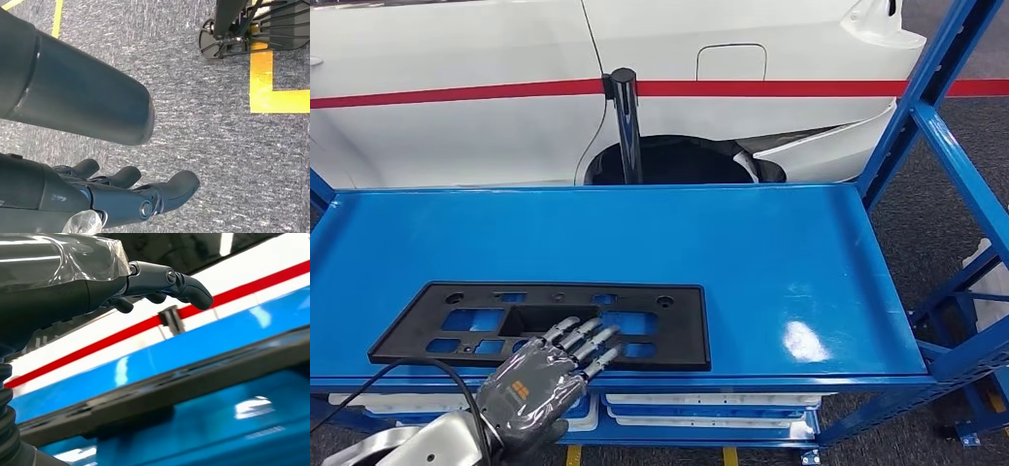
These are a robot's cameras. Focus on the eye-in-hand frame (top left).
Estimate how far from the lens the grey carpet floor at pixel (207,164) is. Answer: Approximately 0.275 m
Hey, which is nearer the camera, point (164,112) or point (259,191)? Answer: Point (259,191)
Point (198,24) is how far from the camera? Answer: Approximately 0.304 m
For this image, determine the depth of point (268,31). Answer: Approximately 0.261 m
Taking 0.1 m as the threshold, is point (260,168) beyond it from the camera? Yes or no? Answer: Yes
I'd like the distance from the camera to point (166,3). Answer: Approximately 0.331 m
